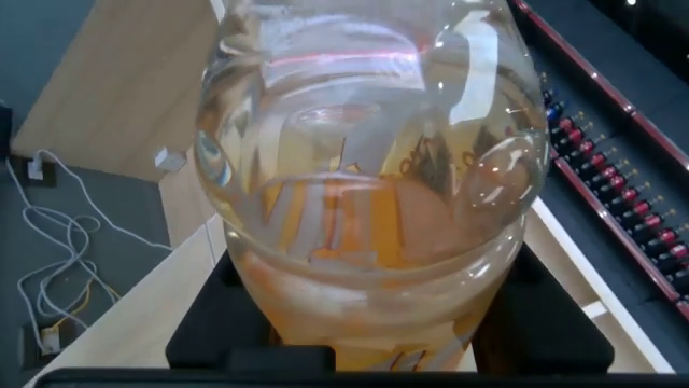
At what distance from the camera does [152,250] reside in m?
1.27

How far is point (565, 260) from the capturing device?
644mm

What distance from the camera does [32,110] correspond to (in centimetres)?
105.9

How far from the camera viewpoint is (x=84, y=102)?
1092 mm

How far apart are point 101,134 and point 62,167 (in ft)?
0.62

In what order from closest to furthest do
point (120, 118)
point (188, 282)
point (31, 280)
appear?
point (188, 282), point (31, 280), point (120, 118)

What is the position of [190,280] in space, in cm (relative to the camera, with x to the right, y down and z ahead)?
(-19.6, 11.1, 45.4)

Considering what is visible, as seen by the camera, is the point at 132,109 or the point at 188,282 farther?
the point at 132,109

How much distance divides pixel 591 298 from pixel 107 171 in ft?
5.01

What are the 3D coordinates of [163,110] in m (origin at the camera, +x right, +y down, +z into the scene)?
(-0.614, -0.284, 1.211)

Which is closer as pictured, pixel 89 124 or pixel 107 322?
pixel 107 322

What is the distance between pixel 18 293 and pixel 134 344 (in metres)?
0.68

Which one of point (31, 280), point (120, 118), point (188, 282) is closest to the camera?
point (188, 282)

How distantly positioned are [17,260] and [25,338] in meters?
0.23

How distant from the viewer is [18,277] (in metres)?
0.96

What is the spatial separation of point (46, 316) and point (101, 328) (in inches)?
20.05

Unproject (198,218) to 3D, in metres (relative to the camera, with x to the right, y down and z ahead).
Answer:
(-0.565, 0.096, 1.392)

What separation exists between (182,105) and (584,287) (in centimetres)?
123.4

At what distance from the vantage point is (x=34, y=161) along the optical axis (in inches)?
46.37

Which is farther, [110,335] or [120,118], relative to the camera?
[120,118]

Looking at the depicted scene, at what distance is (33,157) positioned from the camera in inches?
46.46

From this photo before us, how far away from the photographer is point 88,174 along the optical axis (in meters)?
1.28

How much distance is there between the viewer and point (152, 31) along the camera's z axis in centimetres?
98.9
